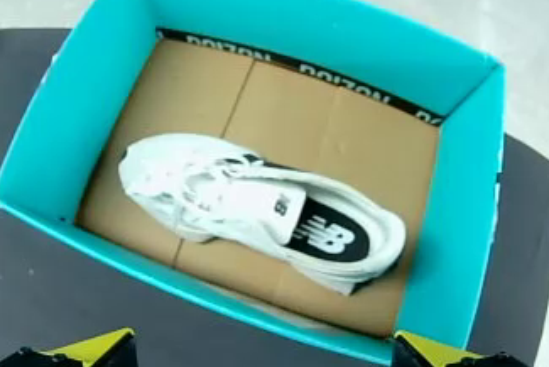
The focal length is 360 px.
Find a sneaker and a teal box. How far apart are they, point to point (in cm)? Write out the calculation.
Sneaker: at (205, 188), depth ≈ 31.2 cm
Teal box: at (328, 31), depth ≈ 32.9 cm
Difference in the image plane ≈ 20.1 cm
Depth difference = 32.9 - 31.2 = 1.7 cm
Total distance = √(difference in the image plane² + depth difference²) = √(20.1² + 1.7²) = 20.2 cm
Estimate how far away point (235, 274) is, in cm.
38.0
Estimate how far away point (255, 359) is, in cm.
36.9
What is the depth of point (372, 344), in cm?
29.5
